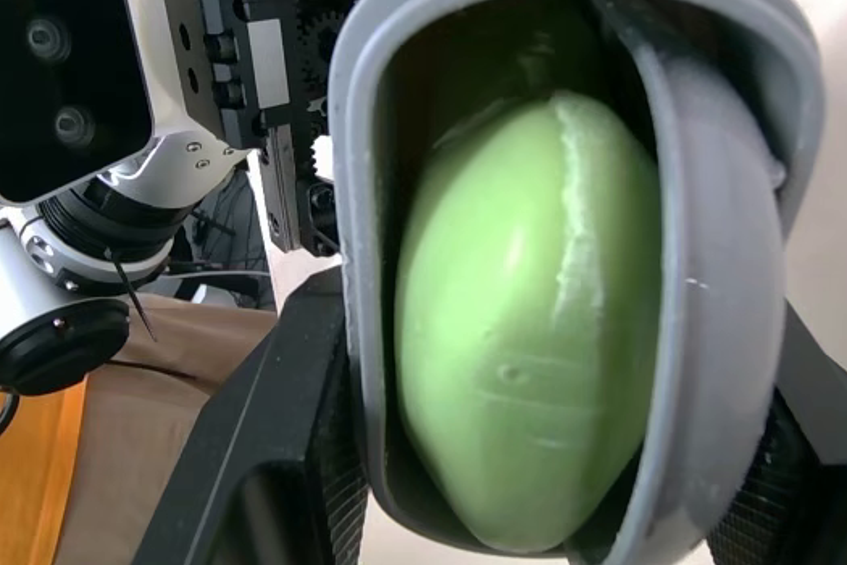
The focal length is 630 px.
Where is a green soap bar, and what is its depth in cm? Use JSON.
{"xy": [528, 305], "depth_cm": 5.3}
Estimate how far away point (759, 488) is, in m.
0.06
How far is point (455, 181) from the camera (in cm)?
5.9
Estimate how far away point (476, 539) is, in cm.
6.7
